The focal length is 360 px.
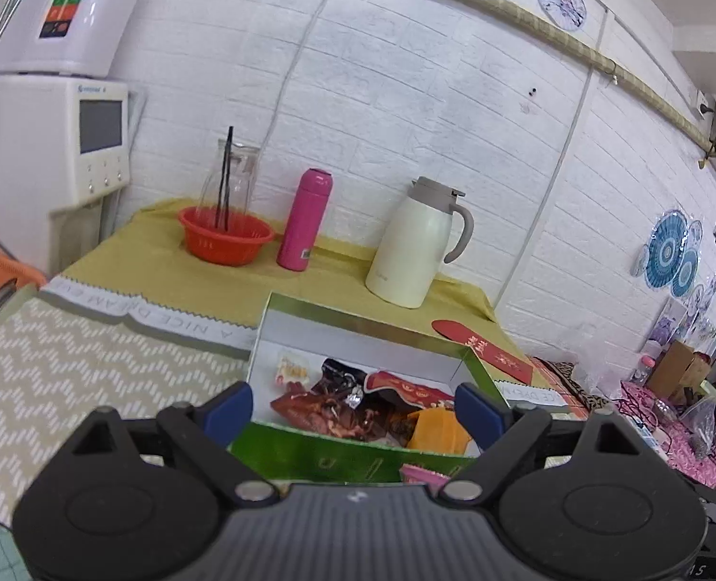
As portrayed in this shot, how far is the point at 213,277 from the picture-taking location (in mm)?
541

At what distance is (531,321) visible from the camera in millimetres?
957

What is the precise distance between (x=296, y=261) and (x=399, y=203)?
0.24 metres

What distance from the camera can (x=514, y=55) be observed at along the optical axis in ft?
2.10

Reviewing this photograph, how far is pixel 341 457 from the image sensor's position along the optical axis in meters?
0.25

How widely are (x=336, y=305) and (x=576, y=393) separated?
71.4 centimetres

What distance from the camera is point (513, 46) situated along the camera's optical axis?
0.63 m

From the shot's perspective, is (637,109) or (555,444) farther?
(637,109)

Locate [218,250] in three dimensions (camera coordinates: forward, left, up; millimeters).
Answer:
(566, 236, 68)

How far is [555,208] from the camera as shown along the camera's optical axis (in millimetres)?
818

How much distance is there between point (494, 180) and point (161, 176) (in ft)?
2.47

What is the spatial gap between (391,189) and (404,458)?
60.8 cm

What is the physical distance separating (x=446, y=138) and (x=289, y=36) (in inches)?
15.88

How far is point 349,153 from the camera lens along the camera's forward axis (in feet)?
2.31

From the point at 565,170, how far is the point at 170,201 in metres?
0.95

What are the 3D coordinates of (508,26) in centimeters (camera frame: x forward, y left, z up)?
(60.7, -35.1, 62.5)

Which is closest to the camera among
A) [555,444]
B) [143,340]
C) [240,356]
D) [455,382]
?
[555,444]

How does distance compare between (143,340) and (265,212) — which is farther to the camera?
(265,212)

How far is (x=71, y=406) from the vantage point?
223 millimetres

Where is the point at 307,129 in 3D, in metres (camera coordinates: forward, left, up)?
(0.669, 0.102, 0.330)

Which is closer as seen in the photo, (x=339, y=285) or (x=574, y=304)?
(x=339, y=285)

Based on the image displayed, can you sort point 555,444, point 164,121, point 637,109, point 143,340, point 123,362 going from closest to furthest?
point 555,444 < point 123,362 < point 143,340 < point 164,121 < point 637,109

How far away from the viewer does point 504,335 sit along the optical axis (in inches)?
31.29
